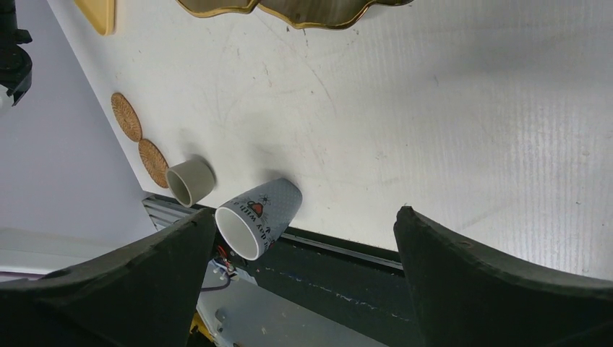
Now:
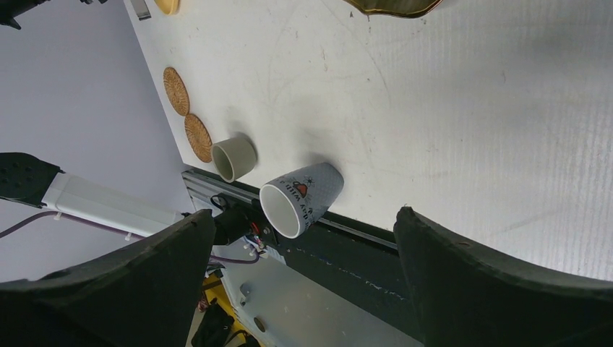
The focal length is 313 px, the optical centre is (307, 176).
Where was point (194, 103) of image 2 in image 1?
[146, 128]
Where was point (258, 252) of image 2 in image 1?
[229, 275]
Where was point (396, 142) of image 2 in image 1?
[346, 152]
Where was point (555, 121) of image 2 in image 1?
[488, 120]
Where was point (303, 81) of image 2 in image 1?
[250, 98]
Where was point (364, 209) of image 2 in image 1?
[325, 221]
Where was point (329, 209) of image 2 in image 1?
[291, 224]
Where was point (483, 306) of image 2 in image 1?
on the gripper
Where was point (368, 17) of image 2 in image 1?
[303, 31]
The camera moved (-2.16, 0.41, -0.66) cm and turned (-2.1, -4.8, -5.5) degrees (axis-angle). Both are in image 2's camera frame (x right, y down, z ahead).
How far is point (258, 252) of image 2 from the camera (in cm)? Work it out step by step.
Match in image 1: (229, 275)
Lens distortion: small
With the camera's turn undone = (229, 275) rotated by (2.1, 4.8, 5.5) degrees = (249, 254)
Shift in x = 249 − 258 = -9 px, too small to triangulate
Estimated depth ≈ 67.4 cm
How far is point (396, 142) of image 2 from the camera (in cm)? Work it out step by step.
Match in image 1: (346, 152)
Lens distortion: small
With the camera's turn undone = (346, 152) rotated by (2.1, 4.8, 5.5) degrees = (376, 145)
Shift in x = 376 − 396 = -20 px
Pixels from centre = 376 − 307 = 69 px
Depth = (focal length × move right − pixels from centre × move ahead) ÷ shift = (313 × (-2.16) − 69 × (-0.66)) ÷ (-20) = (-676.08 − (-45.54)) ÷ (-20) = -630.54 ÷ (-20) = 31.5 cm
